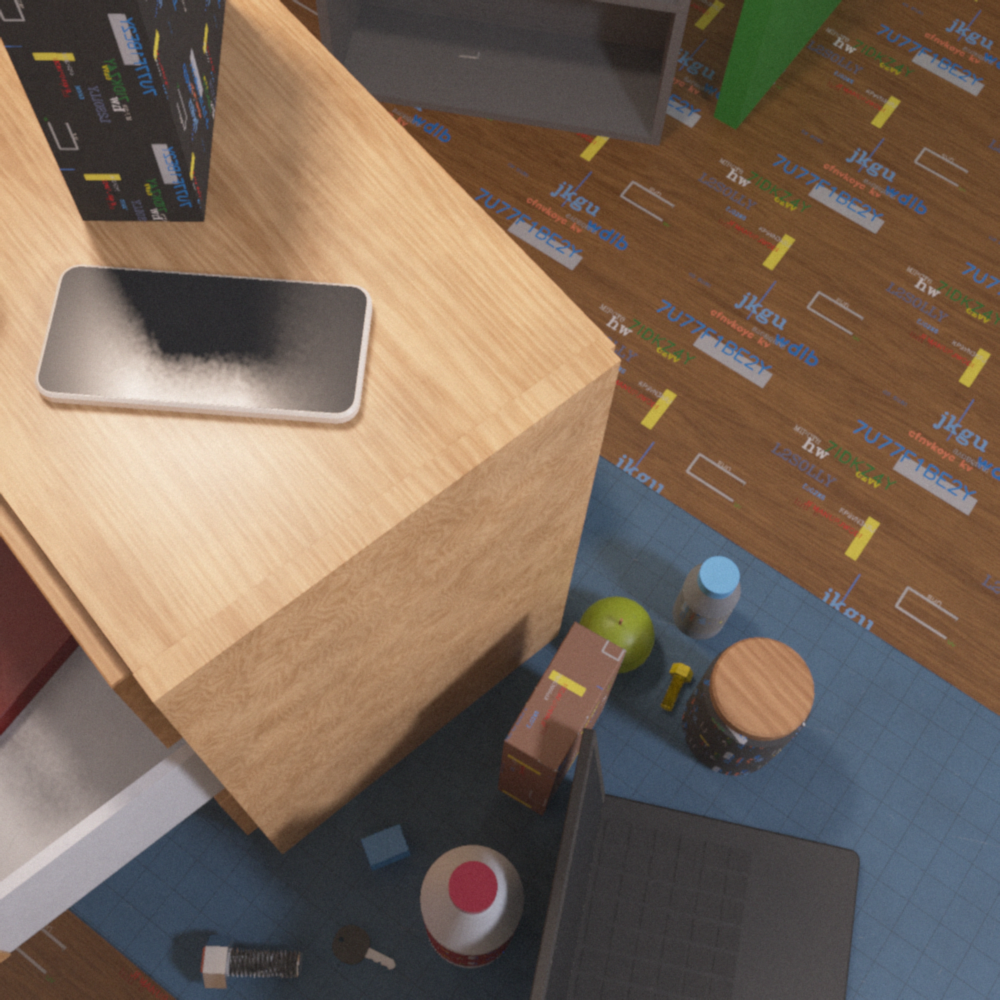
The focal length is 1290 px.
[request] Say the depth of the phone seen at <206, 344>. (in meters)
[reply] About 0.630 m from the camera.
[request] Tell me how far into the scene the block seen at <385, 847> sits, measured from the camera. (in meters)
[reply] Looks like 0.958 m.
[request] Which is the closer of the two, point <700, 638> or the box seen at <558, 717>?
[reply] The closer one is the box seen at <558, 717>.
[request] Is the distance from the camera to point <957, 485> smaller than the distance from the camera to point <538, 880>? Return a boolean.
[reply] False
